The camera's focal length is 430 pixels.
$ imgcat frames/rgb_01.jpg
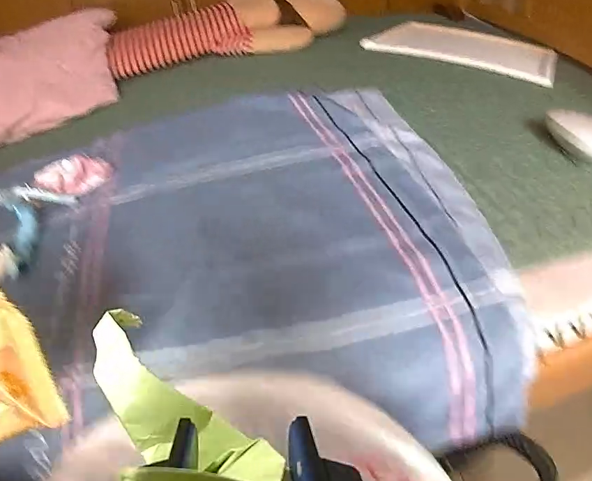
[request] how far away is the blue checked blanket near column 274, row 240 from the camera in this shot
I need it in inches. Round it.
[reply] 18 inches
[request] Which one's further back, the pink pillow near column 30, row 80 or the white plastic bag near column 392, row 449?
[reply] the pink pillow
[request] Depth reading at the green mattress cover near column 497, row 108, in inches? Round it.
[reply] 29 inches
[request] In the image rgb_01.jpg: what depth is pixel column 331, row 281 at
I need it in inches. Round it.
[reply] 16 inches
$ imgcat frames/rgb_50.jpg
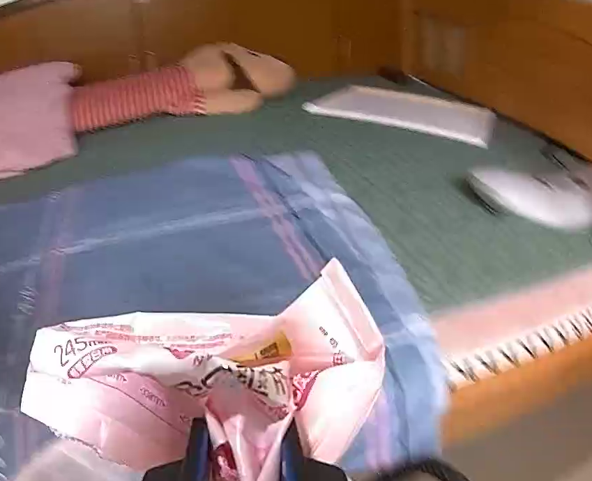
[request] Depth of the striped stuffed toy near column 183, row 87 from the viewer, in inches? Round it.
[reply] 49 inches
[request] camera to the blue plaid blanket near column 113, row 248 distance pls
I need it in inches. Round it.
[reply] 23 inches
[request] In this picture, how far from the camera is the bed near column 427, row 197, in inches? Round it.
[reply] 29 inches
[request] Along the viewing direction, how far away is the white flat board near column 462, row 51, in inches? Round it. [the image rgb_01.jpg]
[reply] 41 inches
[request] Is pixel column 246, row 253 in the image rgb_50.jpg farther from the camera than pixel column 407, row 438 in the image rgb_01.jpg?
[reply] yes
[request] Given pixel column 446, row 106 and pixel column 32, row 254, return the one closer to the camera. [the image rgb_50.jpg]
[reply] pixel column 32, row 254
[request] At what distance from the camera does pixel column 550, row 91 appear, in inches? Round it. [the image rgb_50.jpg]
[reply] 41 inches
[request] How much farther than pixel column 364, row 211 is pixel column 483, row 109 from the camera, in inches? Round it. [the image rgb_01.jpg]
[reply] 9 inches
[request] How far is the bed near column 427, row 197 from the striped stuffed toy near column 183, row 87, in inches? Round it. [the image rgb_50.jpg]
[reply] 34 inches
